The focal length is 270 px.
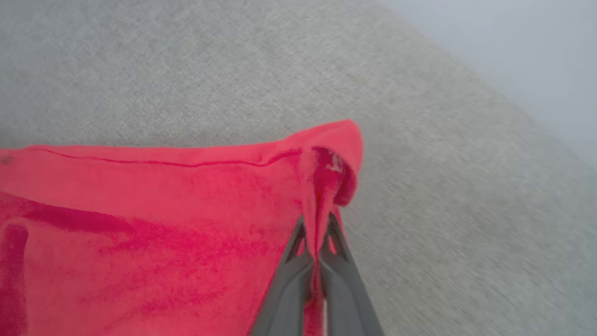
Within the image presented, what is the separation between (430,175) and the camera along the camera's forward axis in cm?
17.0

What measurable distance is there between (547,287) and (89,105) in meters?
0.330

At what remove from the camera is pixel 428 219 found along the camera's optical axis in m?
0.163

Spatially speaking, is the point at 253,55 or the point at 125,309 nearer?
the point at 125,309

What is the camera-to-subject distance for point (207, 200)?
0.157 m

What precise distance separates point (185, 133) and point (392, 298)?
0.168m

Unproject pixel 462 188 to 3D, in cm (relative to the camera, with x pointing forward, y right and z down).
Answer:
(16.8, 10.7, 1.3)

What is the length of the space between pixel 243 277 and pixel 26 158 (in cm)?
16.0

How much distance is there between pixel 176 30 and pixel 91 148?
10.4cm

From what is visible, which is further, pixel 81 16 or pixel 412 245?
pixel 81 16

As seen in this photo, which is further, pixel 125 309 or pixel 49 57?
pixel 49 57

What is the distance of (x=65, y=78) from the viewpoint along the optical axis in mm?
198

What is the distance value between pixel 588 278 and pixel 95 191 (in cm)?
31.2

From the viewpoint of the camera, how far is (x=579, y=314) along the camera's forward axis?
0.489 feet

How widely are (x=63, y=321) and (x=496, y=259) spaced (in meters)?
0.255

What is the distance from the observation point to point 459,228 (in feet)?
0.531

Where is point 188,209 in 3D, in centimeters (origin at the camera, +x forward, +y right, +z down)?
(15.5, -6.3, 2.4)

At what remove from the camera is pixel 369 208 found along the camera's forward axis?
0.165 metres

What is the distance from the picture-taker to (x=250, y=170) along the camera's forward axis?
0.532ft

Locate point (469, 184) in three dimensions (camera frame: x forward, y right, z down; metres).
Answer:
(0.169, 0.113, 0.011)

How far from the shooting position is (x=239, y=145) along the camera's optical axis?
0.581ft
